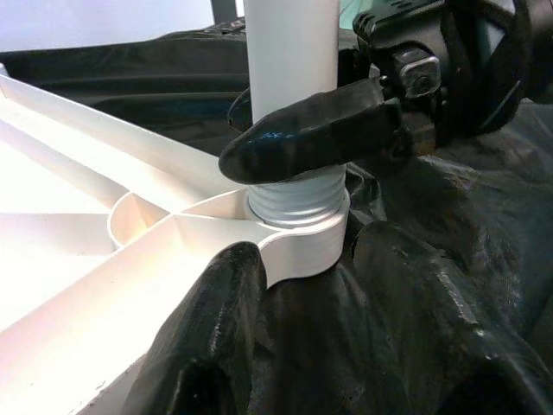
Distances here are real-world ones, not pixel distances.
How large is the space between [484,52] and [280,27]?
2.76 inches

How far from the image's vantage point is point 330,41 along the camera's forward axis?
120 millimetres

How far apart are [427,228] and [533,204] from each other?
0.063 m

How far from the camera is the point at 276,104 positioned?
12.8 centimetres

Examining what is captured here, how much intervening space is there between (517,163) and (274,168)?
0.572 feet

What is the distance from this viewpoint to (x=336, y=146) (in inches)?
4.87

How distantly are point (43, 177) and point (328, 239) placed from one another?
8.09 inches

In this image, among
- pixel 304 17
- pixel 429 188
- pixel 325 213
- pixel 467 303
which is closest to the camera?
pixel 467 303

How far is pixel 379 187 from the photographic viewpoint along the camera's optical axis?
0.203m

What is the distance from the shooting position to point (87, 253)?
173 mm

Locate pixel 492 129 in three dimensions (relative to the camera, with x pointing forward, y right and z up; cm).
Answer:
(12.6, 7.7, 2.8)

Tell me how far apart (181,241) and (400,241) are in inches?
4.02

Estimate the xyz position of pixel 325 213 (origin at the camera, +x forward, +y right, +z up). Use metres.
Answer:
(0.148, 0.019, -0.003)

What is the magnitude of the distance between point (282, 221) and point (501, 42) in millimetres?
100

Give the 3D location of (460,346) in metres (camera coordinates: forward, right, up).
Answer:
(0.056, 0.029, -0.022)

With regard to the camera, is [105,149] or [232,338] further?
[105,149]

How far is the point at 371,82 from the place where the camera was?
118 millimetres

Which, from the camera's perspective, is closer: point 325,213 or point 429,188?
point 325,213

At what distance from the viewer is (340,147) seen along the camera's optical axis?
0.406 feet

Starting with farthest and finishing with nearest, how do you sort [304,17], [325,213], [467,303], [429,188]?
[429,188] → [325,213] → [304,17] → [467,303]

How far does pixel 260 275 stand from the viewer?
0.294 ft

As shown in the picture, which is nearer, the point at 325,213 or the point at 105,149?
the point at 325,213

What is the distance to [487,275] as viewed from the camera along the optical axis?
15.0 cm
